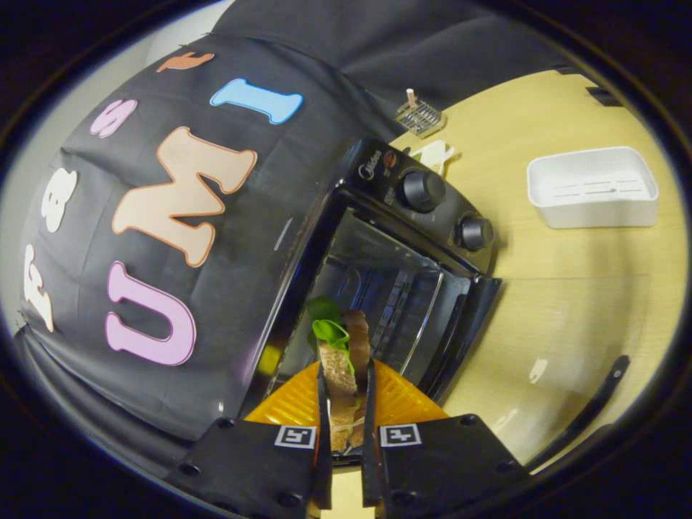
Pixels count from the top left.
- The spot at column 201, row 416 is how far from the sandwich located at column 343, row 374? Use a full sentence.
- Measured in 3D, the distance from the sandwich located at column 343, row 374 to the spot at column 201, row 416 is 0.772 m.
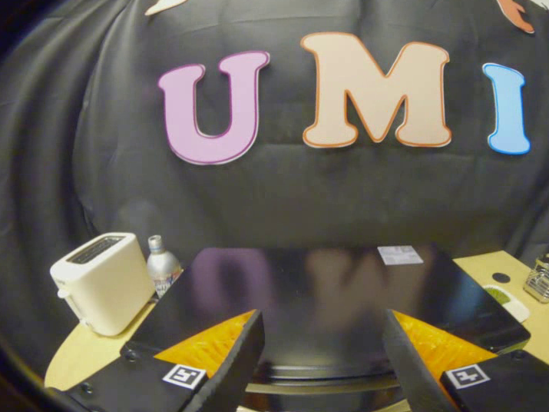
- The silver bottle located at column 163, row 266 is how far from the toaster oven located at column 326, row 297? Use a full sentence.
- Measured in 3D, the distance from the toaster oven located at column 326, row 297 to the silver bottle located at column 163, row 266 is 0.293 m.
